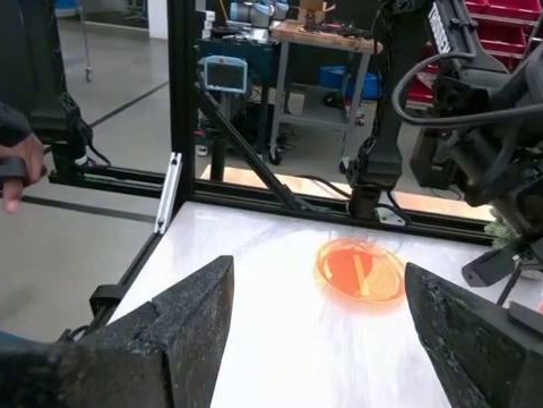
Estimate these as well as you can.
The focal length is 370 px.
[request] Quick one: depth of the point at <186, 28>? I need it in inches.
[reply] 22.1
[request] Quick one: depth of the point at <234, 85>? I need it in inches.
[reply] 97.8
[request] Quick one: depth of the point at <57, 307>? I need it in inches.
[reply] 57.6
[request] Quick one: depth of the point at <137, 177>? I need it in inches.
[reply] 30.0
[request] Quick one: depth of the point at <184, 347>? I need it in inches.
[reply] 2.8
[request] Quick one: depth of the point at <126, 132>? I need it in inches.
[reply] 118.0
